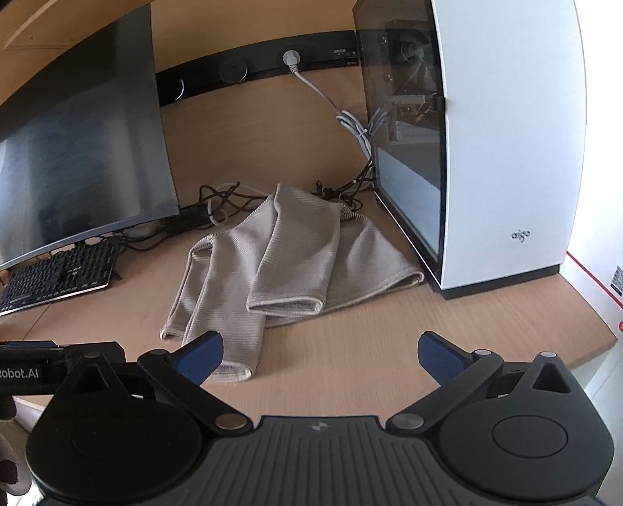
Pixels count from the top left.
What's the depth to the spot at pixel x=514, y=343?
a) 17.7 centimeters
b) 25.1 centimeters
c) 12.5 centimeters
b)
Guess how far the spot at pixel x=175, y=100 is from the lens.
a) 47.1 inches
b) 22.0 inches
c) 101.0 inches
b)
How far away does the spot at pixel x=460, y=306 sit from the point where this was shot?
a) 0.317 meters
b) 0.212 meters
a)
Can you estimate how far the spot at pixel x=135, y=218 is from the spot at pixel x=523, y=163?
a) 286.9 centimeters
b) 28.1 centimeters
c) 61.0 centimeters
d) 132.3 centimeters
c)
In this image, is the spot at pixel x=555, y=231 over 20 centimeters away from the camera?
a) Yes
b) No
a)
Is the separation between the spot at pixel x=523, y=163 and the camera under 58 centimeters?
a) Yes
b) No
a)
